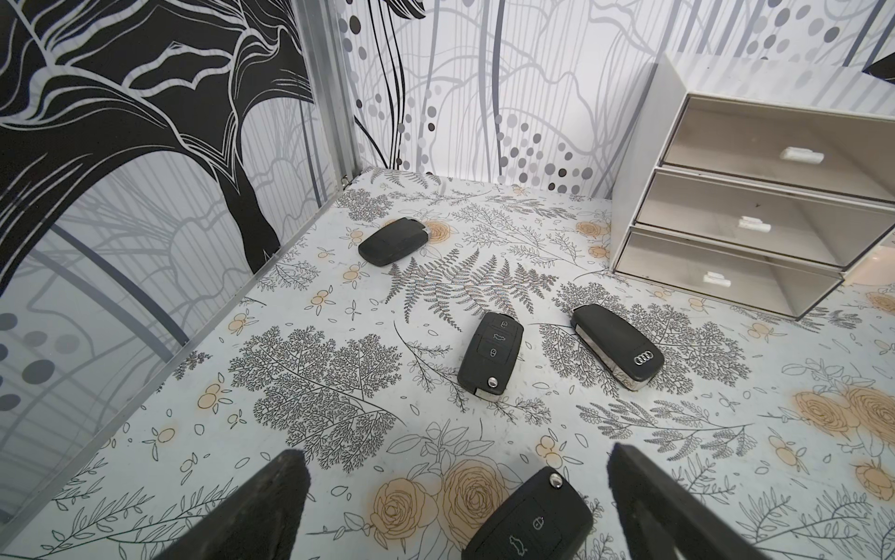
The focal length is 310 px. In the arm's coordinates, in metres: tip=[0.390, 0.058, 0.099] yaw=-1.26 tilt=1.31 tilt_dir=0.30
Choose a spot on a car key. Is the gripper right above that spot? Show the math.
Car key: at (489, 360)
Where the gripper would land: (445, 540)
Offset right in the picture ≈ 0.029 m
Offset up in the picture ≈ 0.089 m
Picture right, in the arm's axes = (cos(yaw), sin(yaw)) = (cos(-1.26), sin(-1.26)) = (0.306, -0.952)
Picture up, in the arm's axes = (-sin(yaw), cos(yaw)) = (0.952, 0.306)
Move = offset right · picture right + offset up · picture up = 0.029 · (0.306, -0.952) + 0.089 · (0.952, 0.306) = (0.094, 0.000) m
New position = tip + move = (0.390, 0.058) + (0.094, 0.000) = (0.484, 0.058) m
Length of the move = √(0.094² + 0.000²) = 0.094 m
Lined up (within 0.02 m)? 0.094 ≥ 0.02, so no
